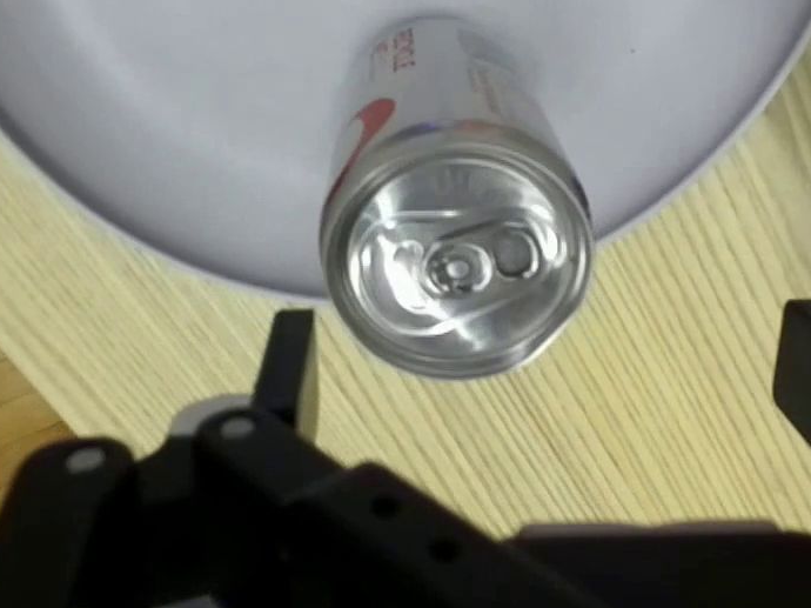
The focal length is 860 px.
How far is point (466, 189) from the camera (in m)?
0.165
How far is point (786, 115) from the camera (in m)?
0.269
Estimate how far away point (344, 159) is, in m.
0.182
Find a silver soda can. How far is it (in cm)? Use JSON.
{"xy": [454, 214], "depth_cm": 16.7}
